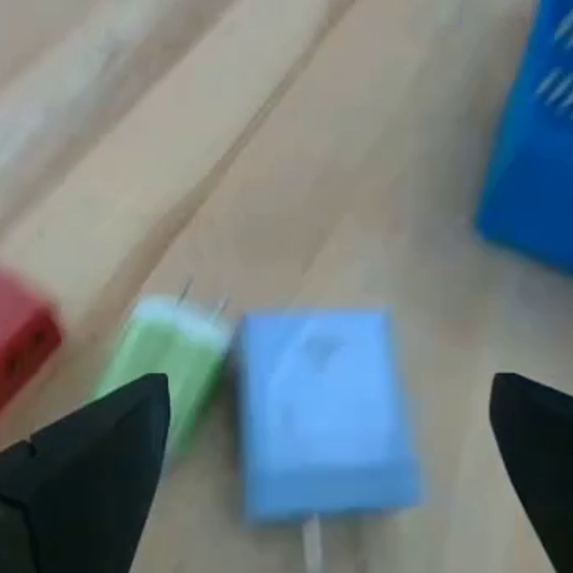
Operator: Let me know the depth of the light blue charger at pixel x=323, y=408. Give it in millimetres. Roughly is fine. Leave out the unit.
Robot: 142
Operator: Hey, is the hand aimed at the light blue charger at pixel x=323, y=408 to within about 10 millimeters? Reply YES or NO.
Robot: NO
